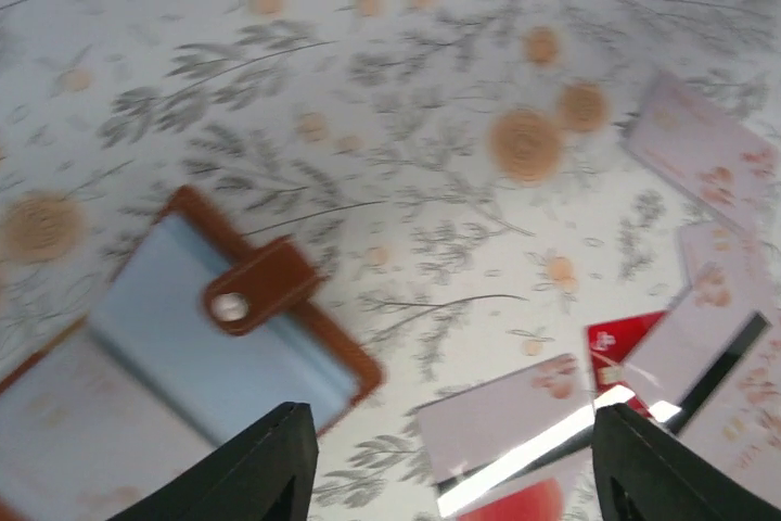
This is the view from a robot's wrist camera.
<question>If you stood in front of the camera looking at it, would the red card at <613, 337> be on your left?</question>
<answer>yes</answer>
<question>Turning the photo upside down by spinning it 180 degrees, on which side would the red card at <613, 337> appear, left or right?</question>
<answer>left</answer>
